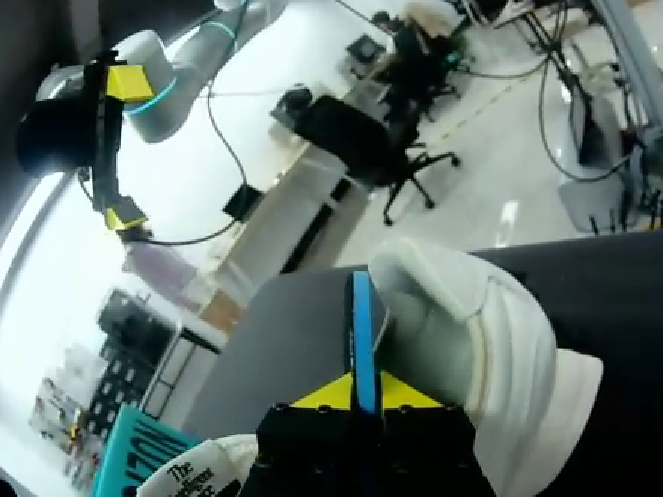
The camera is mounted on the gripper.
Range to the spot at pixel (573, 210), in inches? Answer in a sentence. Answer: The spot at pixel (573, 210) has a depth from the camera of 29.1 inches.
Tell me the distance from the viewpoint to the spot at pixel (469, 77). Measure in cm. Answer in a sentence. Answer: Measured from the camera, the spot at pixel (469, 77) is 288.1 centimetres away.
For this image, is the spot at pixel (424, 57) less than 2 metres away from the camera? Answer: no
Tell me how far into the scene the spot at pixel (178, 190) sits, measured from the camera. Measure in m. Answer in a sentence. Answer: The estimated depth of the spot at pixel (178, 190) from the camera is 2.606 metres.
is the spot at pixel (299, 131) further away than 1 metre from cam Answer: yes
